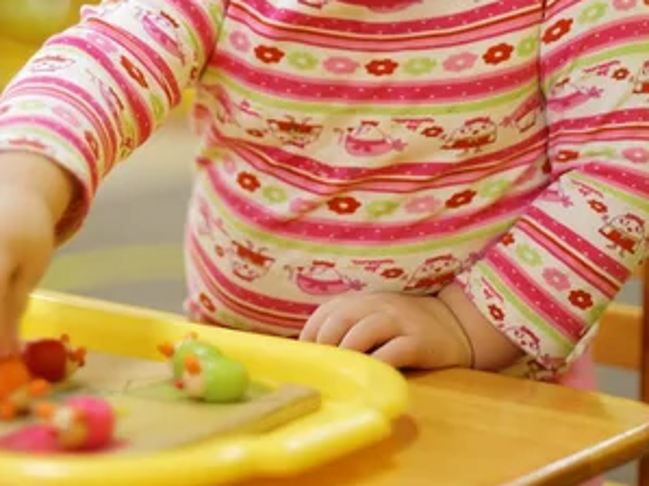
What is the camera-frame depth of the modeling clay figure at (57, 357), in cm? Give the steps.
Opposite edges: (22, 359), (85, 359)
True size parallel to the image plane ≈ 2.3 cm
Size in the image = 85 − 22 = 63 px
Focal length ≈ 2910 px
Distance from the camera = focal length × true size / size in the image = 2910 × 2.3 / 63 = 106.2 cm
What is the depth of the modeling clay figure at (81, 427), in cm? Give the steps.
Opposite edges: (37, 421), (116, 421)
True size parallel to the image plane ≈ 2.7 cm
Size in the image = 116 − 37 = 79 px
Distance from the camera = focal length × true size / size in the image = 2910 × 2.7 / 79 = 99.5 cm
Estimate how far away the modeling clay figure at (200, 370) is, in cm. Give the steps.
Opposite edges: (161, 344), (244, 399)
True size parallel to the image plane ≈ 3.6 cm
Size in the image = √((244 − 161)² + (399 − 344)²) = 100 px
Distance from the camera = focal length × true size / size in the image = 2910 × 3.6 / 100 = 104.8 cm
